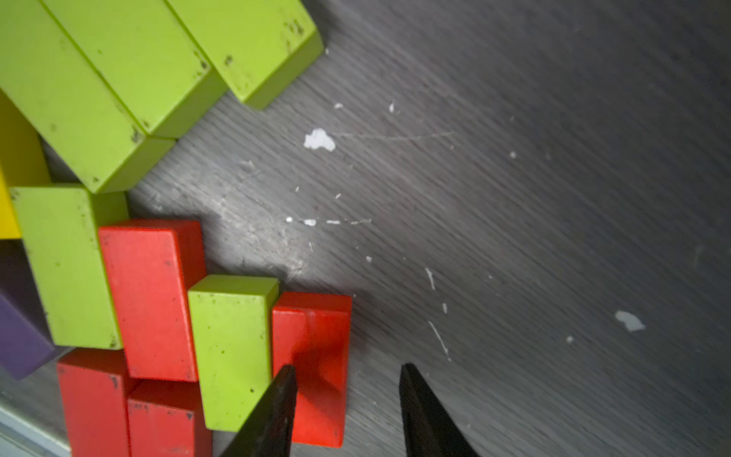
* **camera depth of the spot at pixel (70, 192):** 86 millimeters
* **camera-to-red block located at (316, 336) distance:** 93 millimeters
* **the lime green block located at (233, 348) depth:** 96 millimeters
